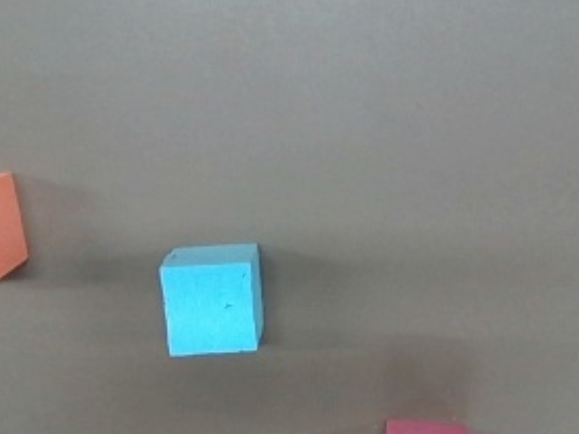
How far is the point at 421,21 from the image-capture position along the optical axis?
0.542 m

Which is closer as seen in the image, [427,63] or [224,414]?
[427,63]

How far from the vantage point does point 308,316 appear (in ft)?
1.902

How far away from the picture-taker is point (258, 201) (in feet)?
1.855

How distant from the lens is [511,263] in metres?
0.571

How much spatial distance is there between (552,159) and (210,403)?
0.985ft

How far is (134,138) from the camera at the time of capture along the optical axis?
0.558m

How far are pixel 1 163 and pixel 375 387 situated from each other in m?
0.309

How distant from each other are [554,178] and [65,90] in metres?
0.341

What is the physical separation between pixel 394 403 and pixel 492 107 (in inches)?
8.82

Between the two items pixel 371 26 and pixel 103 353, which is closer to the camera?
pixel 371 26

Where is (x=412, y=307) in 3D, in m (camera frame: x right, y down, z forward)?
(0.088, 0.065, 0.578)

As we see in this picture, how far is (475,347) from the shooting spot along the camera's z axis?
0.582 metres

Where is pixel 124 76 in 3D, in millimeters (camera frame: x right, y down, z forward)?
(-111, -95, 551)

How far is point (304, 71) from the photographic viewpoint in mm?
549

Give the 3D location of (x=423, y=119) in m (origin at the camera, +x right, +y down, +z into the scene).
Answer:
(0.091, -0.066, 0.554)

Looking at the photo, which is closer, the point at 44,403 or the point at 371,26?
the point at 371,26

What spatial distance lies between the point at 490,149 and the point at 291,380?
8.55 inches

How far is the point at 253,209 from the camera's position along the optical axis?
1.859 feet

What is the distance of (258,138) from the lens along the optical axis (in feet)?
1.830

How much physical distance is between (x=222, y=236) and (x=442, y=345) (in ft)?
0.578
